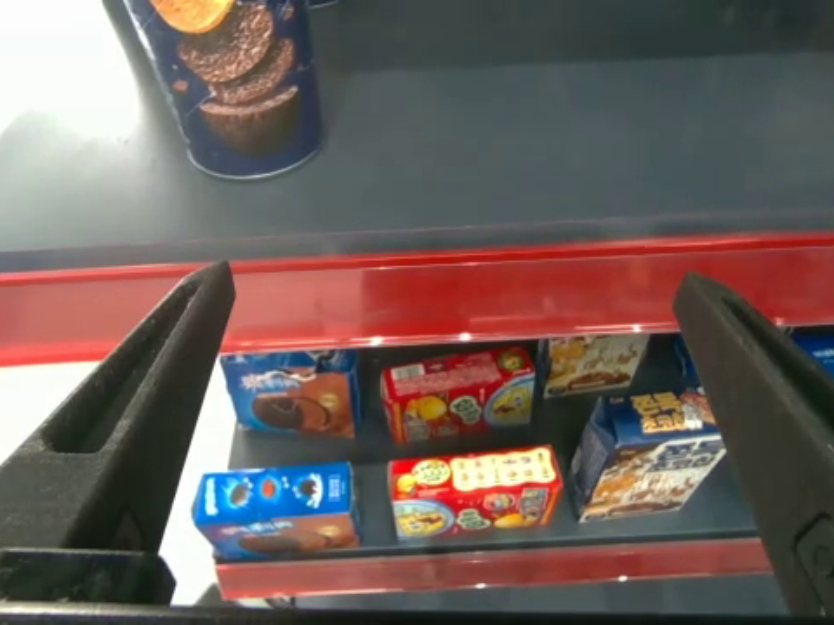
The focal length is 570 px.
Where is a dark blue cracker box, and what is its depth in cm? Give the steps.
Pixel: (271, 513)
Edge pixels: (193, 519), (353, 506)
Apparent size = √((353 - 193)² + (519 - 506)²) = 161 px
Actual size ≈ 13.3 cm
Depth = focal length × actual size / apparent size = 570 × 13.3 / 161 = 47.1 cm
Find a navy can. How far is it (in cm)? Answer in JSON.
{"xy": [228, 46], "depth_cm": 21.1}
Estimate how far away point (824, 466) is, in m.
0.08
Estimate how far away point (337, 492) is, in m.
0.48
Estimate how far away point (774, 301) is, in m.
0.24
